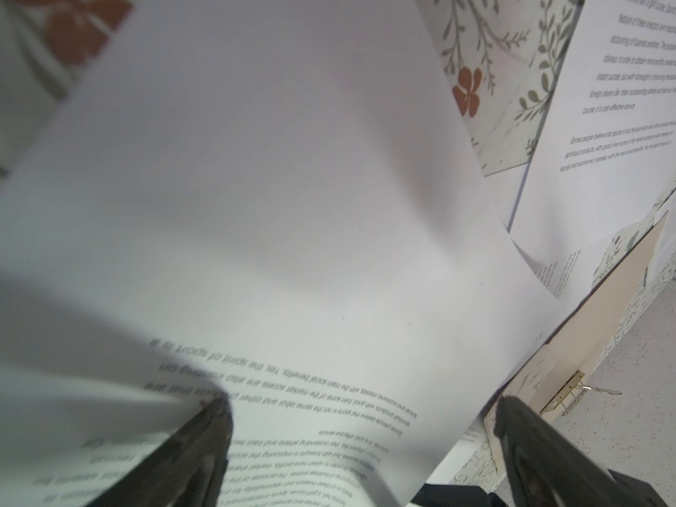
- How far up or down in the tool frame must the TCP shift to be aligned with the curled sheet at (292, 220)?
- The TCP, moving up or down in the gripper's own frame to center on the curled sheet at (292, 220), needs to go 0.062 meters up.
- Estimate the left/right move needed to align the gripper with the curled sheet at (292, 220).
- Roughly 0.018 meters left for the curled sheet at (292, 220).
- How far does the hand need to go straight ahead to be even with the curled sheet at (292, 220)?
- Roughly 0.006 meters.
